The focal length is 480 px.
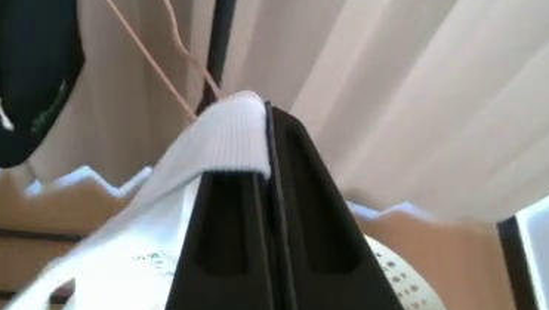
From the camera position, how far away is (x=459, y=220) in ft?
5.217

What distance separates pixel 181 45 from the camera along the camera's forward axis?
81.5 centimetres

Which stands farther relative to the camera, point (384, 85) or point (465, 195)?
point (465, 195)

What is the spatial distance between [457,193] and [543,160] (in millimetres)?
241

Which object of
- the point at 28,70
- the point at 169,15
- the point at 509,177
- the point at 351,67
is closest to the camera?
the point at 28,70

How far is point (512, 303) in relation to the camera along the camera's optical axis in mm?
1499

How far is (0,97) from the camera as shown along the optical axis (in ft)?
1.884

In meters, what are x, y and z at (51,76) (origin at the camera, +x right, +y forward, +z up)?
(-0.312, 0.642, 0.110)

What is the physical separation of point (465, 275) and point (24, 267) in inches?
49.89

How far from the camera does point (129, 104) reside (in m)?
1.066

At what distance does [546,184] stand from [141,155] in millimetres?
1075

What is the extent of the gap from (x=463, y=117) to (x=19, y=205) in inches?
46.06

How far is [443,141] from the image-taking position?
1.149 meters

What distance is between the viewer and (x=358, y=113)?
1048 millimetres

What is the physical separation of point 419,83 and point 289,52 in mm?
258

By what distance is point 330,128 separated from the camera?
113.5 cm

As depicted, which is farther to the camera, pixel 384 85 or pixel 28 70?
pixel 384 85

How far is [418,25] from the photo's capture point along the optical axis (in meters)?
0.816

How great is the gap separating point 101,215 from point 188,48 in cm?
70.9

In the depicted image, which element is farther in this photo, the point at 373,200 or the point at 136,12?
the point at 373,200

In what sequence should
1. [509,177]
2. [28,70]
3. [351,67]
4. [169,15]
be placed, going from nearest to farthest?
[28,70] → [169,15] → [351,67] → [509,177]

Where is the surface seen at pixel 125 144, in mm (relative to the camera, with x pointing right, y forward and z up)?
(-382, 1198, 26)

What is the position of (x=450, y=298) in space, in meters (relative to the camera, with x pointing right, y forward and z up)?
(0.506, 1.462, -0.416)
